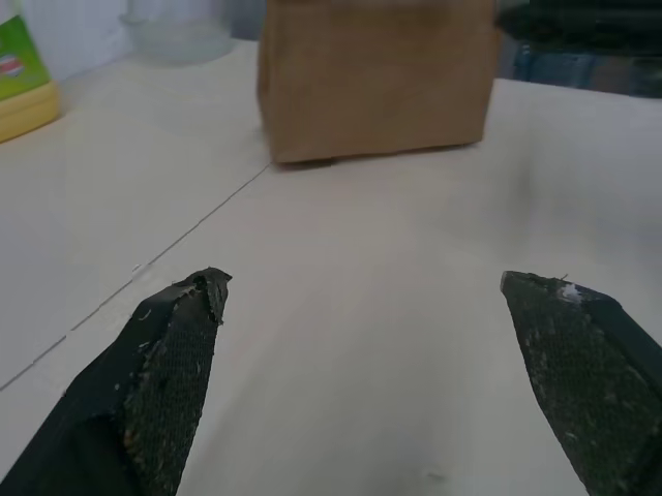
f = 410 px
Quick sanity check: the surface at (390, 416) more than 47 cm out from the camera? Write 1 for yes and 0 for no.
0
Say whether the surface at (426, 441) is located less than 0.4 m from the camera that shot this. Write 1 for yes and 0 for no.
1
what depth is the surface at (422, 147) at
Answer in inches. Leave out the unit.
14.8
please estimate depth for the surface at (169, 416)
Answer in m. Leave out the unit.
0.069
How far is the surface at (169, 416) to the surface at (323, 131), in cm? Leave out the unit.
31.5
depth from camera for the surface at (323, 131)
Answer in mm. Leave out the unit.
354
